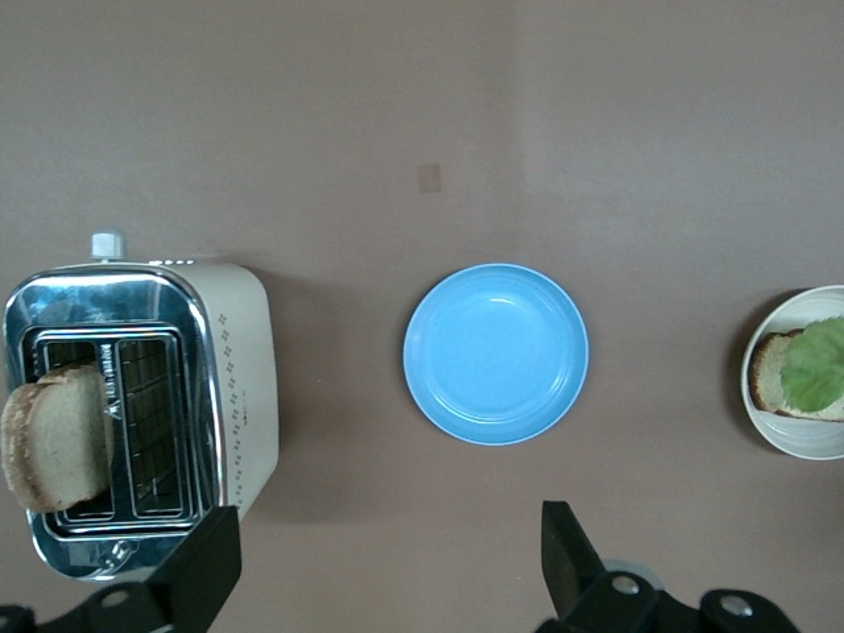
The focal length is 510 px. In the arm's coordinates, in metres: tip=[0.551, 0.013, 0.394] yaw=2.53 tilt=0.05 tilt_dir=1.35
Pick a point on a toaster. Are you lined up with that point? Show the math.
Toaster: at (174, 330)
Going straight down, the gripper lands at: (409, 332)
Gap right in the picture ≈ -0.171 m
Gap up in the picture ≈ 0.031 m
Picture right, in the arm's axes = (cos(yaw), sin(yaw)) = (cos(2.53), sin(2.53)) = (-0.819, 0.574)
Picture up, in the arm's axes = (-sin(yaw), cos(yaw)) = (-0.574, -0.819)
Move = gap right * picture right + gap up * picture up = -0.171 * (-0.819, 0.574) + 0.031 * (-0.574, -0.819) = (0.122, -0.124) m
Goal = tip + move = (0.551, 0.013) + (0.122, -0.124) = (0.673, -0.111) m
Distance to move = sqrt(0.122^2 + (-0.124)^2) = 0.174 m
Lined up (within 0.02 m)? 0.174 >= 0.02, so no
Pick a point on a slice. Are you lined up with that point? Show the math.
Slice: at (57, 441)
Going straight down, the gripper lands at: (409, 332)
Gap right in the picture ≈ -0.250 m
Gap up in the picture ≈ -0.043 m
Picture right, in the arm's axes = (cos(yaw), sin(yaw)) = (cos(2.53), sin(2.53)) = (-0.819, 0.574)
Picture up, in the arm's axes = (-sin(yaw), cos(yaw)) = (-0.574, -0.819)
Move = gap right * picture right + gap up * picture up = -0.250 * (-0.819, 0.574) + (-0.043) * (-0.574, -0.819) = (0.229, -0.108) m
Goal = tip + move = (0.551, 0.013) + (0.229, -0.108) = (0.780, -0.095) m
Distance to move = sqrt(0.229^2 + (-0.108)^2) = 0.253 m
Lined up (within 0.02 m)? 0.253 >= 0.02, so no
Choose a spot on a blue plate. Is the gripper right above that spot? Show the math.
Blue plate: at (496, 343)
Going straight down, the gripper lands at: (409, 332)
Gap right in the picture ≈ 0.094 m
Gap up in the picture ≈ -0.017 m
Picture right, in the arm's axes = (cos(yaw), sin(yaw)) = (cos(2.53), sin(2.53)) = (-0.819, 0.574)
Picture up, in the arm's axes = (-sin(yaw), cos(yaw)) = (-0.574, -0.819)
Move = gap right * picture right + gap up * picture up = 0.094 * (-0.819, 0.574) + (-0.017) * (-0.574, -0.819) = (-0.067, 0.068) m
Goal = tip + move = (0.551, 0.013) + (-0.067, 0.068) = (0.484, 0.081) m
Distance to move = sqrt((-0.067)^2 + 0.068^2) = 0.095 m
Lined up (within 0.02 m)? 0.095 >= 0.02, so no
